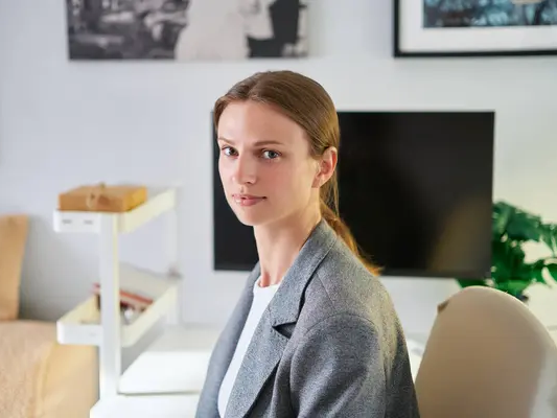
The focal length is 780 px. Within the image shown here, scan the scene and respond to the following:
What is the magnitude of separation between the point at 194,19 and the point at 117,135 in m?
0.38

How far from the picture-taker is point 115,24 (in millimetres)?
2060

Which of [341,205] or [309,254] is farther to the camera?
[341,205]

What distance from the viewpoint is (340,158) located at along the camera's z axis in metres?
1.81

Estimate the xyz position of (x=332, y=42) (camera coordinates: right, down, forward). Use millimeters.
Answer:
(142, -435, 2029)

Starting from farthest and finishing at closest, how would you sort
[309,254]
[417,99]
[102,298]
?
[417,99]
[102,298]
[309,254]

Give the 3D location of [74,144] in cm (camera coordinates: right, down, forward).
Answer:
(-56, -18, 216)

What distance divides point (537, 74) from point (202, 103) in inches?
34.3

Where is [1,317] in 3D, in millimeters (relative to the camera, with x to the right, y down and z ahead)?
(-753, 294, 2117)

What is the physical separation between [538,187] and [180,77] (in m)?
0.98

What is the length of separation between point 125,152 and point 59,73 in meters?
0.28

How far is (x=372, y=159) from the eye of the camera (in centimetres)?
180

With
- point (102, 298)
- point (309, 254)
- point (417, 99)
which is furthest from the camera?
point (417, 99)

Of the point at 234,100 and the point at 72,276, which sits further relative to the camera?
the point at 72,276

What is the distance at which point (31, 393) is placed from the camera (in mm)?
1732

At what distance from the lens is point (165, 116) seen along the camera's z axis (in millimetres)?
2107

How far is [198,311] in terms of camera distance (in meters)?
2.18

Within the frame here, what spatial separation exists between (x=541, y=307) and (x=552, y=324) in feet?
0.17

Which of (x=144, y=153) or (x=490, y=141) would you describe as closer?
(x=490, y=141)

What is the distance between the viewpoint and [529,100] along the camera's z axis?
1.98 metres

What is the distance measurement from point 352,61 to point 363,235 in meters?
0.49

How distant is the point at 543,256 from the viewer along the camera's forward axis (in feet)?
6.70

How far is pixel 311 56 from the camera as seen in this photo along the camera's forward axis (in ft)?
6.68
